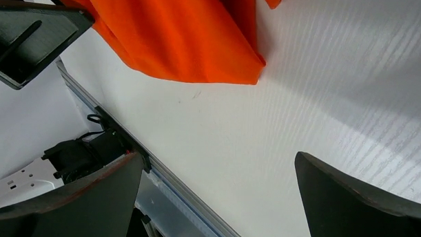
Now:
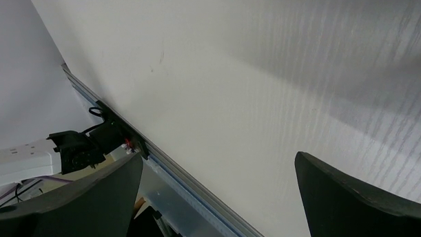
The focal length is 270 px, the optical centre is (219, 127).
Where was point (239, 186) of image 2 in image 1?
[259, 223]
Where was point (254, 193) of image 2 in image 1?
[276, 234]
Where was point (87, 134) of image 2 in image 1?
[85, 143]
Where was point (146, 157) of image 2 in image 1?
[148, 171]
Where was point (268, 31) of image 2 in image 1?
[344, 113]
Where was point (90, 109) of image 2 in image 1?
[89, 116]
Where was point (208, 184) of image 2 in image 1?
[220, 211]
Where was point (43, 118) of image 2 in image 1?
[32, 116]
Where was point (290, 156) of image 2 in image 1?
hidden
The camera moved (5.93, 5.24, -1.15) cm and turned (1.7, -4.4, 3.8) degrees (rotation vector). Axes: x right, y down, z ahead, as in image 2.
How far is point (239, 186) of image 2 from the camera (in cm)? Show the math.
In image 1: (259, 223)
Lens distortion: small
Corrected for the turn = (259, 223) rotated by (-1.7, 4.4, -3.8) degrees = (288, 230)
Disparity in x = 288 - 239 = 49 px
Pixels from centre = 288 - 219 = 69 px
Depth = (focal length × move right - pixels from centre × move ahead) / disparity = (270 × 5.93 - 69 × (-1.15)) / 49 = (1601.1 - (-79.35)) / 49 = 1680.45 / 49 = 34.3 cm
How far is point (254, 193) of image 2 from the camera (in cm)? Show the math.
In image 1: (276, 234)
Lens distortion: small
Corrected for the turn = (276, 234) rotated by (-1.7, 4.4, -3.8) degrees = (306, 241)
Disparity in x = 306 - 254 = 52 px
Pixels from centre = 306 - 219 = 87 px
Depth = (focal length × move right - pixels from centre × move ahead) / disparity = (270 × 5.93 - 87 × (-1.15)) / 52 = (1601.1 - (-100.05)) / 52 = 1701.15 / 52 = 32.7 cm
